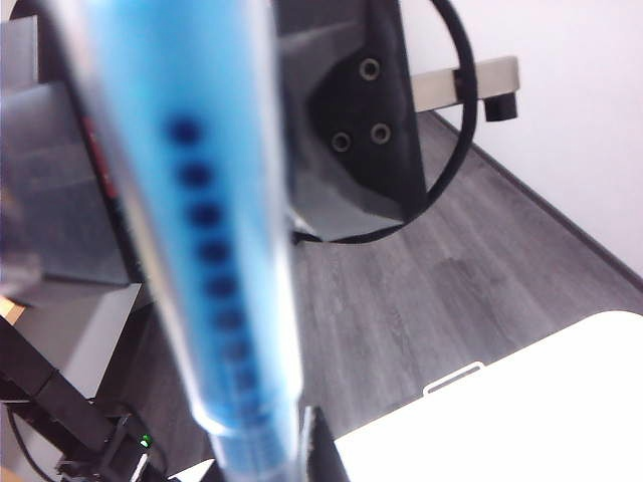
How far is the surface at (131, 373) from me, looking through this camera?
Estimated at 253 cm.
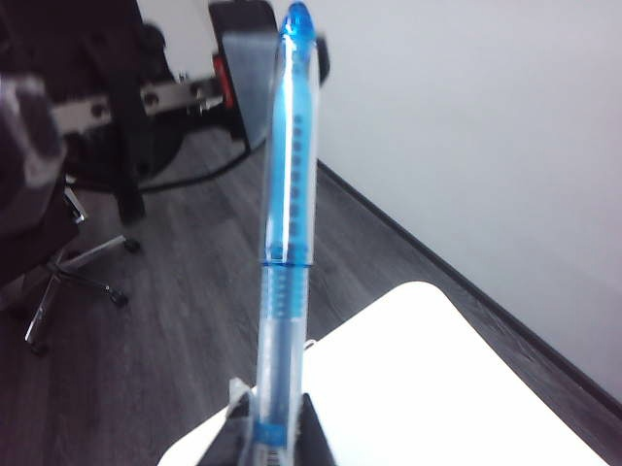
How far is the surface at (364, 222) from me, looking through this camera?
Estimated at 195 cm.
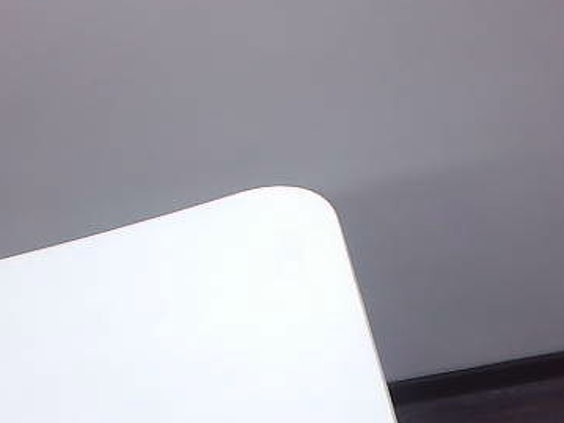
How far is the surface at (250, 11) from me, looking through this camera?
Estimated at 75 cm.
